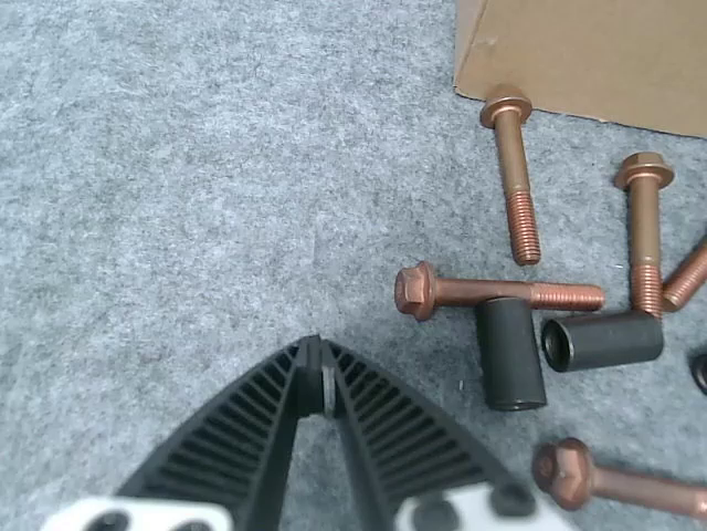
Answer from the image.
Along the camera's viewing axis, the grey carpet seen at [167, 166] is 0.192 meters out.
Of the crosswise bolt seen at [497, 292] and the spot at pixel [305, 137], the one with the larger depth is the spot at pixel [305, 137].
The spot at pixel [700, 209] lies at roughly 0.207 meters from the camera.
The distance between the lens and the spot at pixel [185, 70] is 0.214 meters.
The range from the camera to the spot at pixel [25, 220] is 0.177 meters.
The camera depth at the spot at pixel [512, 506] is 0.074 meters.
